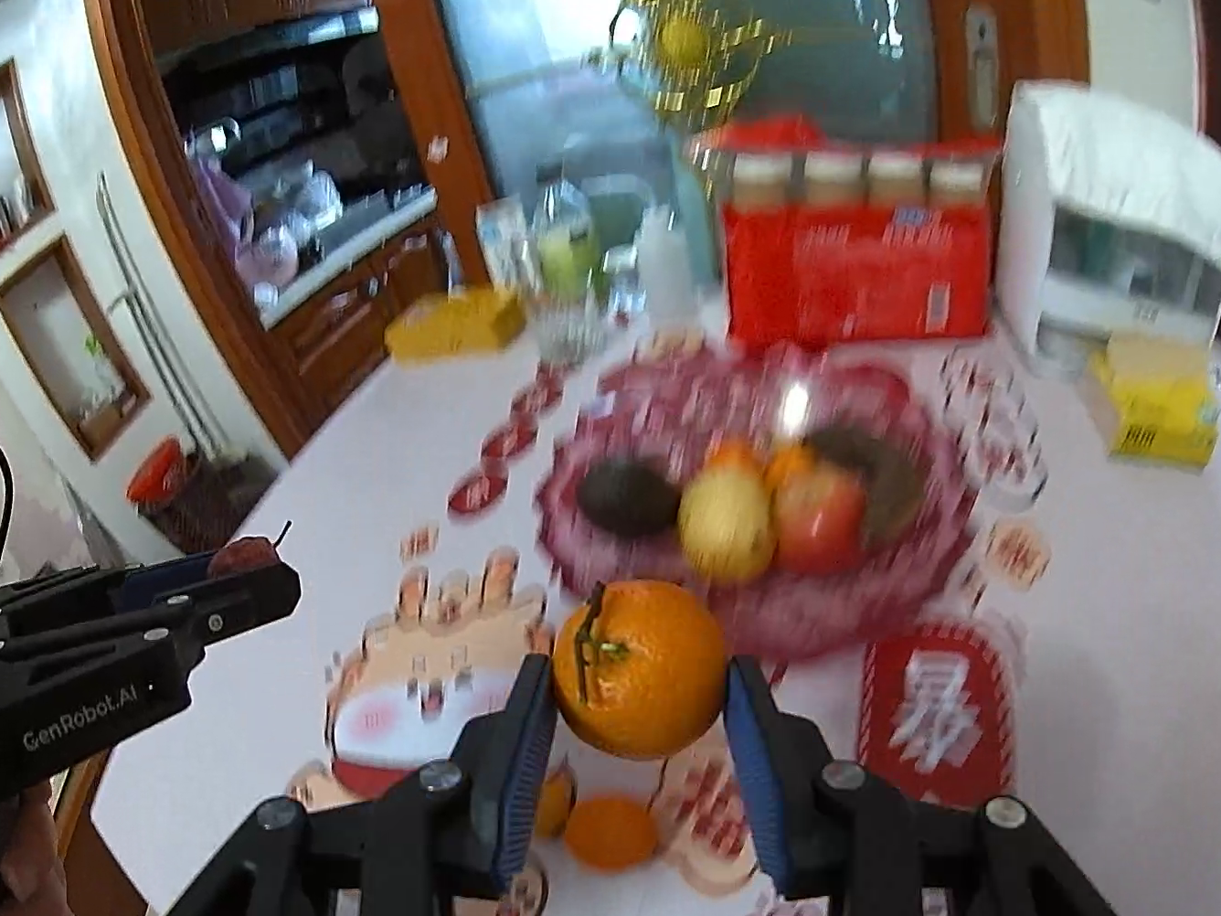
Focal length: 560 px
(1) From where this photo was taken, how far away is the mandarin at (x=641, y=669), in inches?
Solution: Around 4.0 inches.
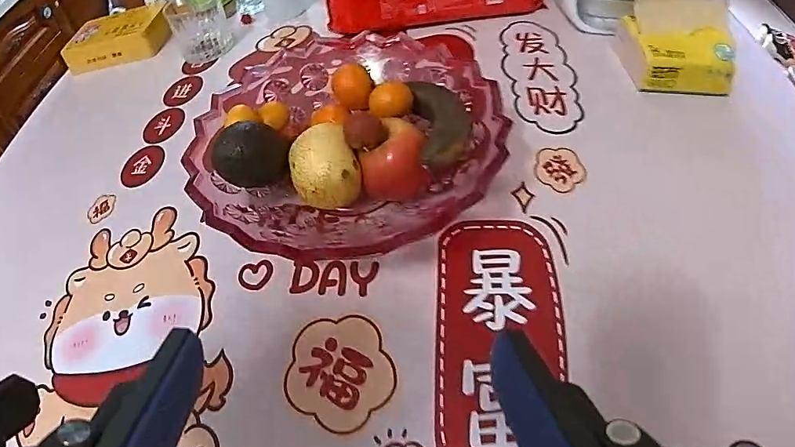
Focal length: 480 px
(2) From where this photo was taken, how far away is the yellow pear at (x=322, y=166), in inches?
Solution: Around 14.6 inches.
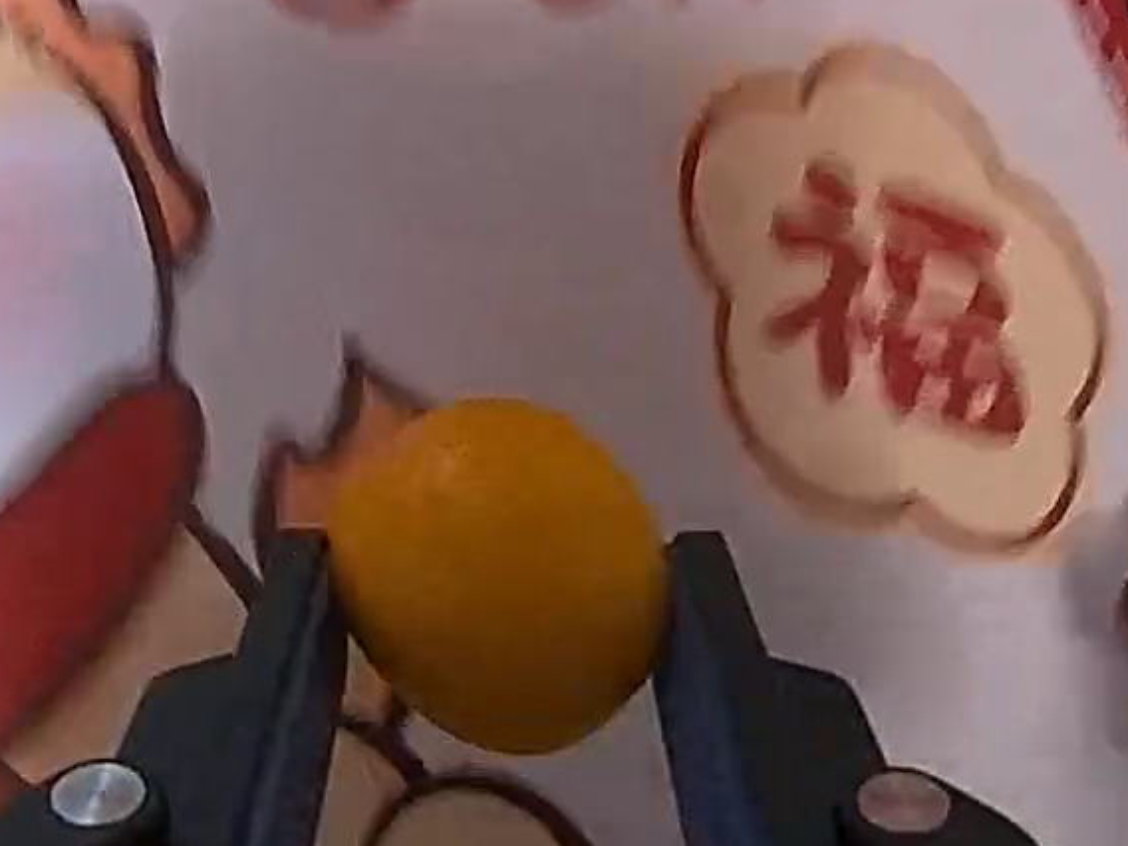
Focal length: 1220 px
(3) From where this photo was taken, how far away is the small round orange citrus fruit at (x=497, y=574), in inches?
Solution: Around 4.1 inches.
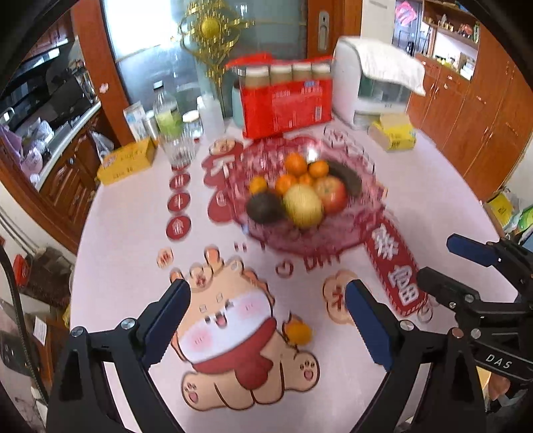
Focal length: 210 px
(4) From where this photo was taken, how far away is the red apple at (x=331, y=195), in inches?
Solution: Around 13.1 inches.
